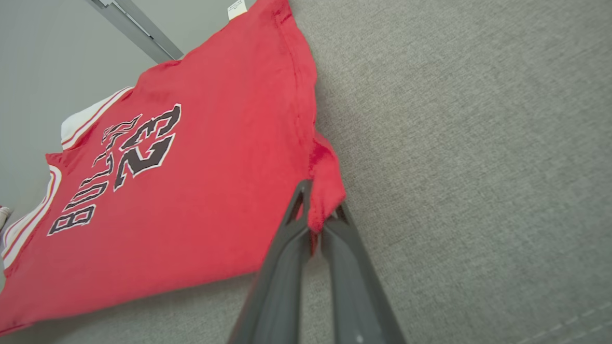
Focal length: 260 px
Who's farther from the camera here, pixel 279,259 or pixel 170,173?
pixel 170,173

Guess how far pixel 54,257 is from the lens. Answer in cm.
21.8

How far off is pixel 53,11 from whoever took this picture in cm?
54.4

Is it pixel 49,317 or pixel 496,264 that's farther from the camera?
pixel 49,317

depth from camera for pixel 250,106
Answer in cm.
18.9

